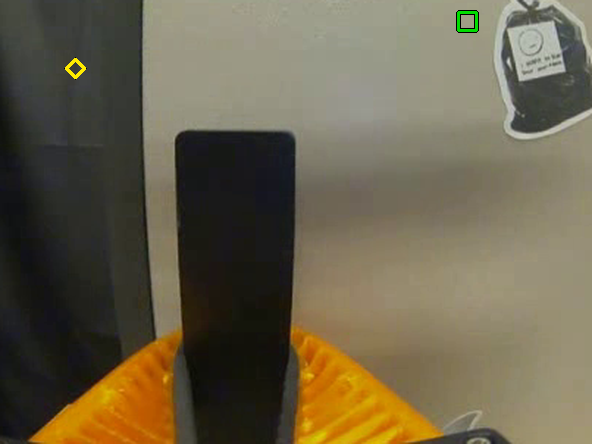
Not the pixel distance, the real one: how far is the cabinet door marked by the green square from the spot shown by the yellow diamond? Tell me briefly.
Roughly 88.2 cm in a straight line.

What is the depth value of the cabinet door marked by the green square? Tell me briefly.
Roughly 13.2 cm from the viewpoint.

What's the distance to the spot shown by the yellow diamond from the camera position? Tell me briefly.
81.1 cm or so.

